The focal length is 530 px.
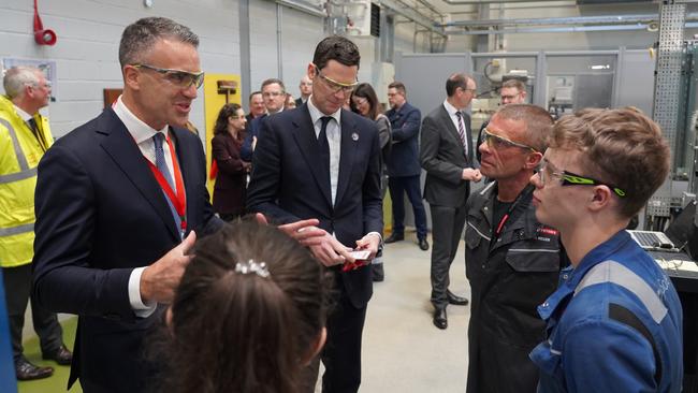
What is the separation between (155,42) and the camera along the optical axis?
147 cm

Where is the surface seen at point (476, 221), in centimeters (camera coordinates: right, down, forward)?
(47, 9, 196)

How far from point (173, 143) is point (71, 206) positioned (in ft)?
1.33

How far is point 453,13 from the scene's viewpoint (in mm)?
11297

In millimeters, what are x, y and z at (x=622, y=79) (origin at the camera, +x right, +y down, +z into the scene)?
(2989, -1274, 5812)

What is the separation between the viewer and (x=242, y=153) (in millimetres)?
4543

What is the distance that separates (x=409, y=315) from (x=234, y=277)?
3.46 m

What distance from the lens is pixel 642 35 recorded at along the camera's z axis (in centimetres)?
1000

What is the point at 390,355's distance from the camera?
11.3 feet

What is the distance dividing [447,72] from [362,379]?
4.14 metres

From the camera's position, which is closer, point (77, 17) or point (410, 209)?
point (77, 17)

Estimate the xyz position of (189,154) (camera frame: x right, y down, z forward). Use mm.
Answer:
(-499, -133, 1664)

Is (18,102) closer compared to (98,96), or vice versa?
(18,102)

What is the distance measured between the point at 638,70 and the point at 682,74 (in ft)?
9.25

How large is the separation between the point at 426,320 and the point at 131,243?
2951 millimetres

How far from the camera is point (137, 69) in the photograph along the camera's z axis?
1.48 metres

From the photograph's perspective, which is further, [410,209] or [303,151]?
[410,209]

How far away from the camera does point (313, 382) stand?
2121mm

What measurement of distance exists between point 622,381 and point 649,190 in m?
0.43

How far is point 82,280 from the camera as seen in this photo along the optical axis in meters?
1.27

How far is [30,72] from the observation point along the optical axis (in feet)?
9.83

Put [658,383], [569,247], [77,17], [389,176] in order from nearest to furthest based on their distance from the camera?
[658,383], [569,247], [77,17], [389,176]

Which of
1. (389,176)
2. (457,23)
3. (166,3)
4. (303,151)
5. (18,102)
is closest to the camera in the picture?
(303,151)
